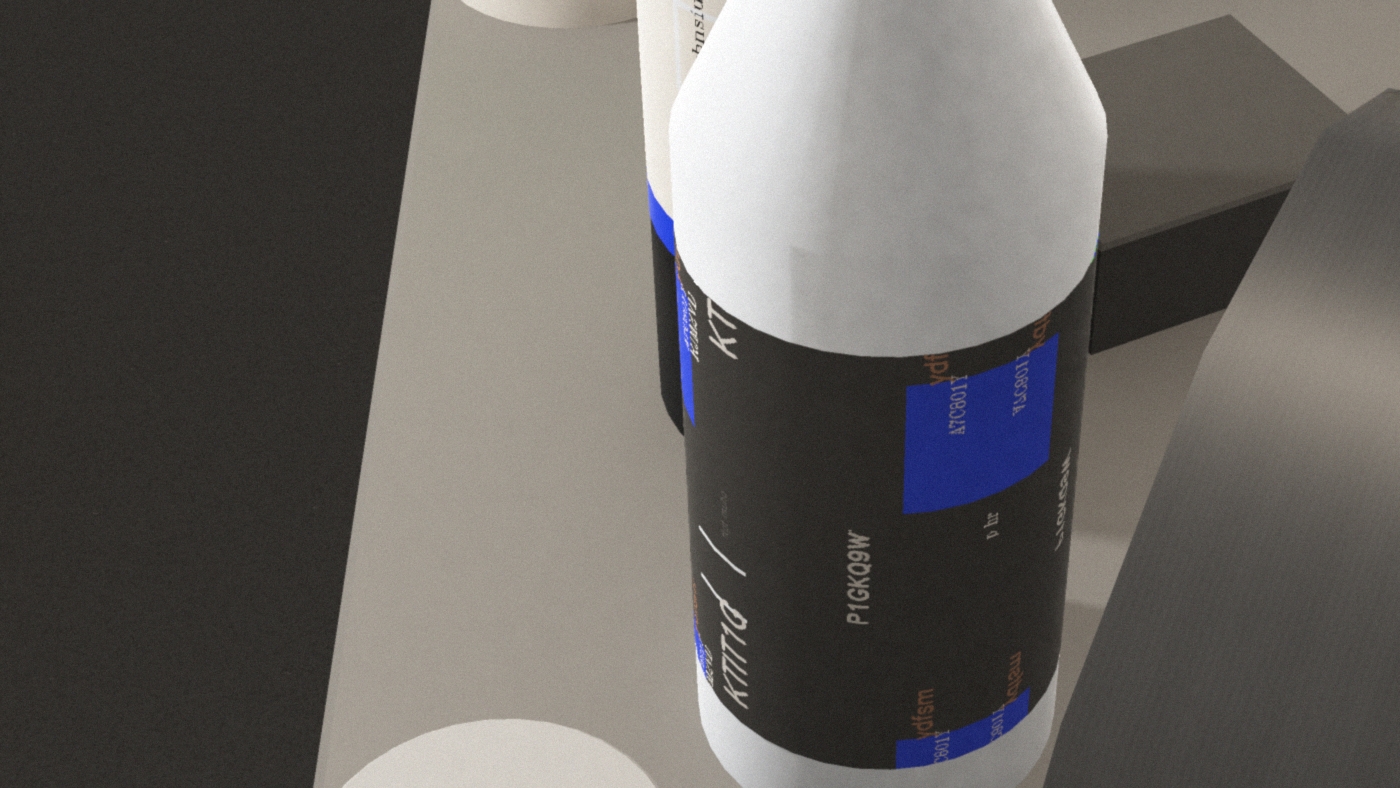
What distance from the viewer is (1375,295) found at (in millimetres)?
144

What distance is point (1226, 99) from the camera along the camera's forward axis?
0.453 m

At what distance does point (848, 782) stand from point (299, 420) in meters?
1.421

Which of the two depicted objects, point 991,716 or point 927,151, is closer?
point 927,151

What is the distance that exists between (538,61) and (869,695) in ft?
0.707

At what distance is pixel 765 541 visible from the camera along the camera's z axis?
0.328 metres

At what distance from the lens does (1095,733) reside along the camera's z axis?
0.133 metres

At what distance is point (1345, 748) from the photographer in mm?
130

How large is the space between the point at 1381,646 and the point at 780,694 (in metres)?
0.218

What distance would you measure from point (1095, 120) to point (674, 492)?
135mm

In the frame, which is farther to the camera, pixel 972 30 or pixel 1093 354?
pixel 1093 354

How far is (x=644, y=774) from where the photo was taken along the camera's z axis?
29.7 centimetres

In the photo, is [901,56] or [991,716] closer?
[901,56]

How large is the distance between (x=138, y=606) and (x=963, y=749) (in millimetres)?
1325

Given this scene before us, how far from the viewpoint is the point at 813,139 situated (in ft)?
0.942

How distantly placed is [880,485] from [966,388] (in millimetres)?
18

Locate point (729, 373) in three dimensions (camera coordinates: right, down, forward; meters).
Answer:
(0.004, -0.003, 0.313)

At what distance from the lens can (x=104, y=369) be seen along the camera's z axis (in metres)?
1.790

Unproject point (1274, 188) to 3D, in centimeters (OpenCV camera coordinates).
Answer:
(10.1, -3.6, 43.3)

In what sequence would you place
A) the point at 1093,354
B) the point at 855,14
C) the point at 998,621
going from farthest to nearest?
the point at 1093,354
the point at 998,621
the point at 855,14

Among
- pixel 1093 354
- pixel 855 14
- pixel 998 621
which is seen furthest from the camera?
pixel 1093 354

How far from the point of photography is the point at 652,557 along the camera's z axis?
0.405 m

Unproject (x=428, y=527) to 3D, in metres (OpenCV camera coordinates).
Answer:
(-0.045, 0.022, 0.412)
